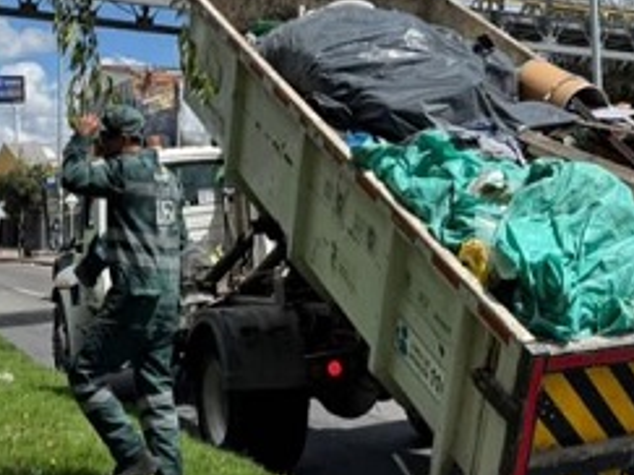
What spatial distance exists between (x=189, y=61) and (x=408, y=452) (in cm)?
529

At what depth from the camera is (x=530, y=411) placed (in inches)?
196

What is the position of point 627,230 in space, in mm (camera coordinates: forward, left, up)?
(5533, -1360, 29)

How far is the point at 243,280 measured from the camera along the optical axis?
8886 mm

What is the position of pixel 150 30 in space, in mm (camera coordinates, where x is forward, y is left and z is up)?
(23949, 3141, 3916)

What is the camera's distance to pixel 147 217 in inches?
249

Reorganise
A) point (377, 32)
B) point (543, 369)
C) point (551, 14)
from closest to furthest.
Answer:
point (543, 369), point (377, 32), point (551, 14)

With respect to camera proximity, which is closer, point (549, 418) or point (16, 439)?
point (549, 418)

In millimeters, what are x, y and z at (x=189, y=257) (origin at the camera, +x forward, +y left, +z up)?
(11084, 1101, -165)

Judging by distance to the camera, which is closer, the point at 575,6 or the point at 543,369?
the point at 543,369

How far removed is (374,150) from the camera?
625 centimetres

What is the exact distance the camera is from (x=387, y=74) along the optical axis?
23.2 ft

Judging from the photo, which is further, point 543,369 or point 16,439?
point 16,439

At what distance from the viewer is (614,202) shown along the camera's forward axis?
5645mm

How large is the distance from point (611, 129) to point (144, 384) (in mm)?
3147

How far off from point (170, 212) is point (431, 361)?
172 centimetres

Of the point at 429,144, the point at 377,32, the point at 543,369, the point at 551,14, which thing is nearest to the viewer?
the point at 543,369

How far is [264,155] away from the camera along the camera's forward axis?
7.68 meters

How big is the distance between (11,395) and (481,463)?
5.75 m

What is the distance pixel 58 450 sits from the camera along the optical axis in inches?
296

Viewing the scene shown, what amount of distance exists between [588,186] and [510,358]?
1120 millimetres

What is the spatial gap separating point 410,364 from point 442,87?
1.82 m

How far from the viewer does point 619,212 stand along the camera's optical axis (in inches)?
220
